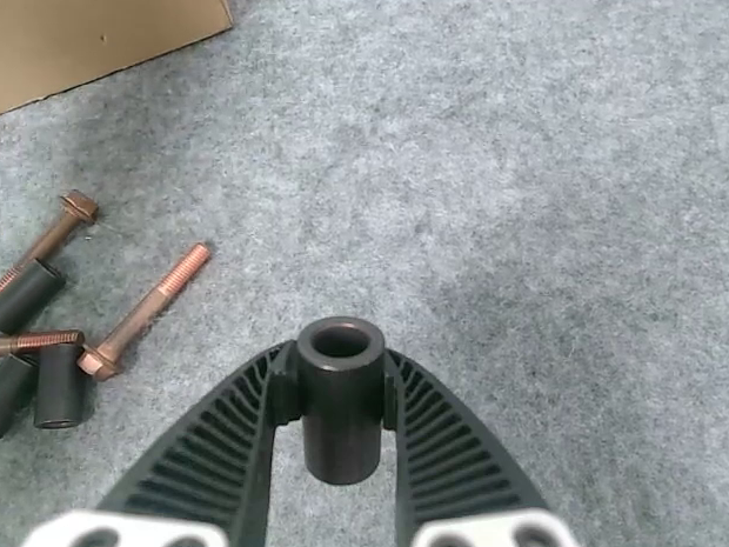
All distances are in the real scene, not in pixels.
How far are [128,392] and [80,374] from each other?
2.2cm

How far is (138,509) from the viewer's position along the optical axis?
7.8 centimetres

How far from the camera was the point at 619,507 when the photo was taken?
0.200 metres

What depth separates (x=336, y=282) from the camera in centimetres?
24.6

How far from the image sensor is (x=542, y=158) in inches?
10.12

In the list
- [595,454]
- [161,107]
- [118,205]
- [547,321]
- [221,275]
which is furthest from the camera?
[161,107]

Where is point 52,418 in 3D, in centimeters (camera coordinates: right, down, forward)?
(-12.9, 6.0, 22.2)

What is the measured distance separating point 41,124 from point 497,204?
256mm

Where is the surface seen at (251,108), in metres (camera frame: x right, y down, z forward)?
(-0.062, -0.089, 0.290)

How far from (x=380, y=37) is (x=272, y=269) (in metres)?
0.148

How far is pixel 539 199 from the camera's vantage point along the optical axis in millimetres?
249

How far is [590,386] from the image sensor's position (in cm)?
21.7

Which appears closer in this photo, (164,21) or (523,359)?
(523,359)

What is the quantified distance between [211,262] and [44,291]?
0.077 metres

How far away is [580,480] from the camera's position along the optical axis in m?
0.205

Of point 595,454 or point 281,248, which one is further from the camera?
point 281,248

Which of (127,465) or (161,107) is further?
(161,107)

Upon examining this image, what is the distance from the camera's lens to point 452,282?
24.0cm

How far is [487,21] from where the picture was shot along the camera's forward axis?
0.292 meters

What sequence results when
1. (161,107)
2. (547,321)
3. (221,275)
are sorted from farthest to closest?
(161,107) > (221,275) > (547,321)

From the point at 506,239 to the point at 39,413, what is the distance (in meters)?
0.216

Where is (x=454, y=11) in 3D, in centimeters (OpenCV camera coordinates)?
(5.1, -14.7, 29.8)

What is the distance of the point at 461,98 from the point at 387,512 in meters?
0.201
